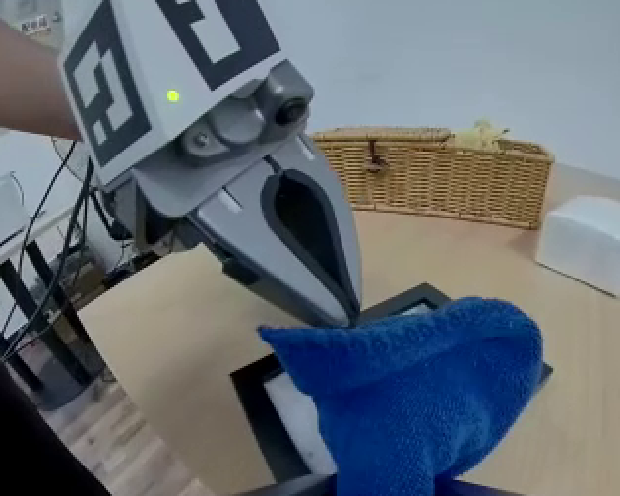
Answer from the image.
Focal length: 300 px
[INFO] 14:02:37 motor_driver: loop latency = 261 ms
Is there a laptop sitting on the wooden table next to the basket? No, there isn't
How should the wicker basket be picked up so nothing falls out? Keep it level, with both hands
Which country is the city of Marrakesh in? Morocco
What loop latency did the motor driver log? The motor driver logged a loop latency of 261 ms.
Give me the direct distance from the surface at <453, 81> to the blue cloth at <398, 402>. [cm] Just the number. 102.7
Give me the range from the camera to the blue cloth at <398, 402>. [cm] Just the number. 7.3
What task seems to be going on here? A gripper seems to be wiping a black-framed object with a cloth.
